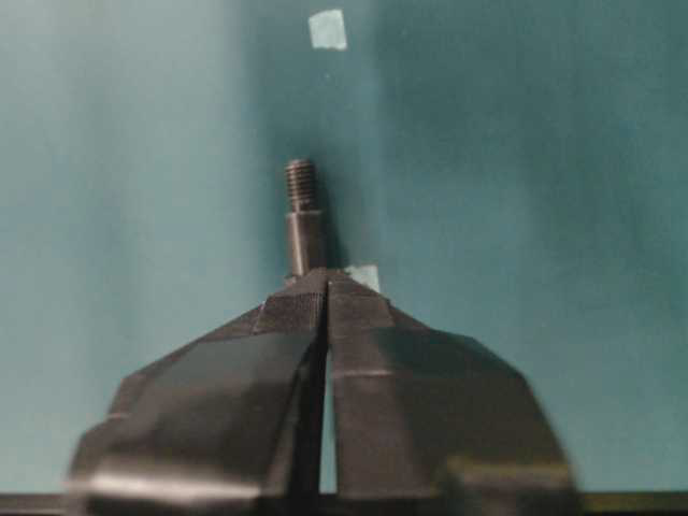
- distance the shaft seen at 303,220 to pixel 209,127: 5.0 cm
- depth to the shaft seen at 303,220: 25.4 cm
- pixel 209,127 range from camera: 25.9 cm
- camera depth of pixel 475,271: 26.6 cm
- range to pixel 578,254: 26.6 cm
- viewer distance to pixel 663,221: 26.5 cm
